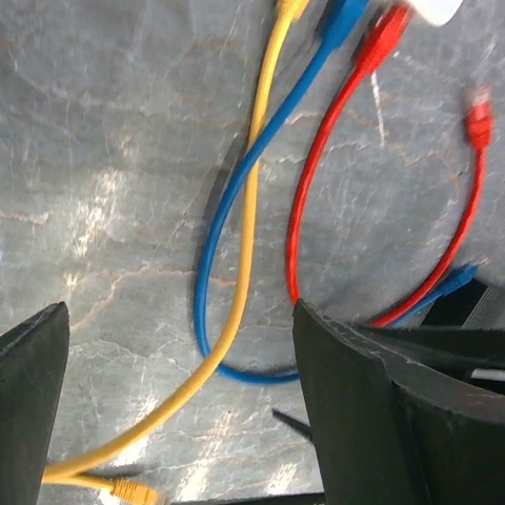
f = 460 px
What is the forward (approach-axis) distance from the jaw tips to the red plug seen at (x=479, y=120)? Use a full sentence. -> Along the gripper's pointing direction, the red plug seen at (x=479, y=120) lies ahead of the fingertips by 17.3 centimeters.
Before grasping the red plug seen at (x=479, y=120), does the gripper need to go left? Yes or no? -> No.
